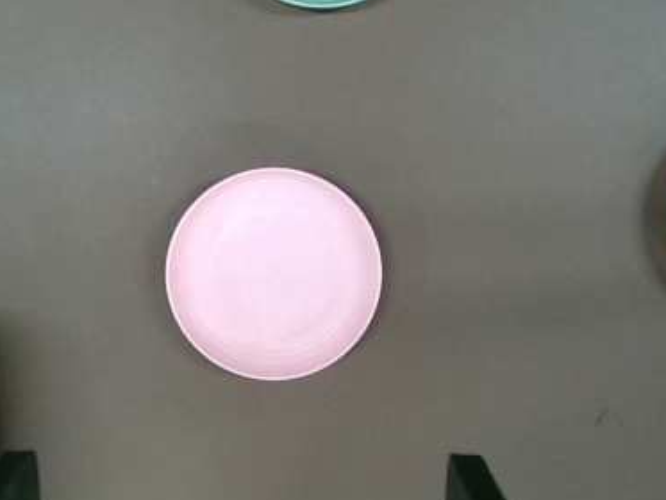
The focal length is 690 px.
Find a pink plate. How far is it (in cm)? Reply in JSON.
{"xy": [274, 272], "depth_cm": 66.1}
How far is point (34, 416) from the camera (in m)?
0.68
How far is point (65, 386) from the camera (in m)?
0.68
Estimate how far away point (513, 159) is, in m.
0.65
